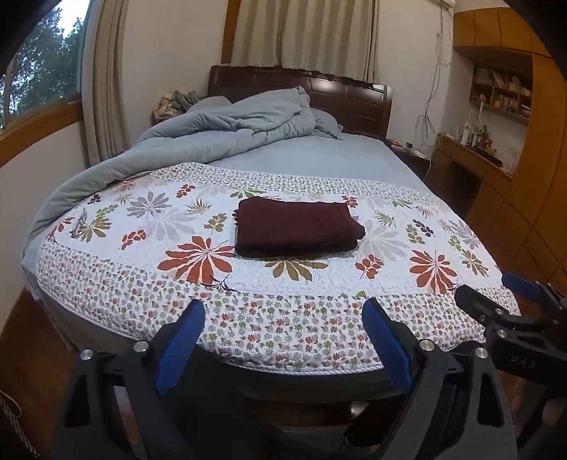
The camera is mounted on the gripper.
rumpled grey-blue duvet pixel ... (x=227, y=131)
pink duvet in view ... no
the point at (x=290, y=116) depth from viewpoint ... 129.3 centimetres
depth reading for the floral quilt at (x=149, y=244) ... 47.1 centimetres
deeper object, the point at (x=342, y=224) vs the point at (x=124, y=298) ... the point at (x=342, y=224)
